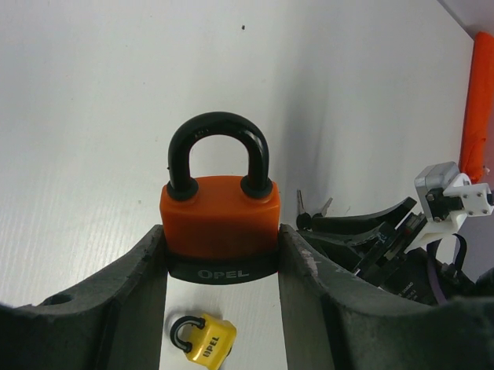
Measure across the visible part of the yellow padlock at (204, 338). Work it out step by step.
Actual size: about 6.5 cm
Edge pixels: (174, 323), (230, 351)
Size in the image = sqrt((230 - 174)^2 + (351 - 323)^2) = 63 px
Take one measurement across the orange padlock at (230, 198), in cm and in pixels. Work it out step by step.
Actual size: about 4.3 cm
Edge pixels: (161, 198), (279, 198)
Size in the image = 279 - 161 = 118 px
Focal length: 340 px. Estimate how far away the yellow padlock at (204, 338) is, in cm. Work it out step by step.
Depth = focal length * actual size / size in the image = 340 * 6.5 / 63 = 35.1 cm
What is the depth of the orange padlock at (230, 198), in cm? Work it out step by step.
Depth = focal length * actual size / size in the image = 340 * 4.3 / 118 = 12.4 cm
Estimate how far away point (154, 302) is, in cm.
10.6
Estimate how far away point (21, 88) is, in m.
0.252
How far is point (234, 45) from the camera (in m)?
0.356
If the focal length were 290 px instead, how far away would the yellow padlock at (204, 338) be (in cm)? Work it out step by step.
Depth = focal length * actual size / size in the image = 290 * 6.5 / 63 = 29.9 cm
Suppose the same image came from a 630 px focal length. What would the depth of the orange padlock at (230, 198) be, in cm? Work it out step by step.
Depth = focal length * actual size / size in the image = 630 * 4.3 / 118 = 23.0 cm
